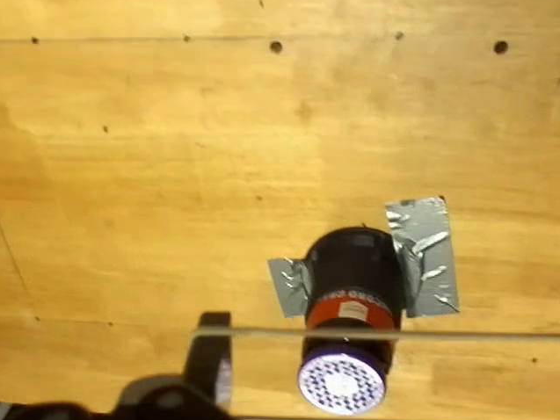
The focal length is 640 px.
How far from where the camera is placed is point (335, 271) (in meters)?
0.531

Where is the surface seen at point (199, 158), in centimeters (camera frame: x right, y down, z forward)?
(-6.9, -4.4, 55.4)

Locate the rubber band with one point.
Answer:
[491, 337]

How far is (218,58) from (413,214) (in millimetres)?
203

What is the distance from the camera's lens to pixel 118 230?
2.021ft

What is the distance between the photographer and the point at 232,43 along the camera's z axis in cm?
49.4

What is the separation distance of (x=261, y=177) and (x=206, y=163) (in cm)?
4.9

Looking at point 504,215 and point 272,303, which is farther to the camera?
point 272,303

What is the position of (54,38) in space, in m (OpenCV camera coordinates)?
(-0.179, -0.136, 0.522)

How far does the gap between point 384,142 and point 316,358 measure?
0.578ft

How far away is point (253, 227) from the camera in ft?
1.907

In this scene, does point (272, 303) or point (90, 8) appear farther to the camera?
point (272, 303)

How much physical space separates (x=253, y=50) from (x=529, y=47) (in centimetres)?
19.6

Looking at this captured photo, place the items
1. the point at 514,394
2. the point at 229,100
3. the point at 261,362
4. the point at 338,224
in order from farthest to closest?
the point at 261,362
the point at 514,394
the point at 338,224
the point at 229,100

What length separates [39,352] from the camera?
29.01 inches

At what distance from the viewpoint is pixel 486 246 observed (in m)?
0.542

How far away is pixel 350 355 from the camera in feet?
1.487

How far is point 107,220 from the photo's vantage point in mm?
612
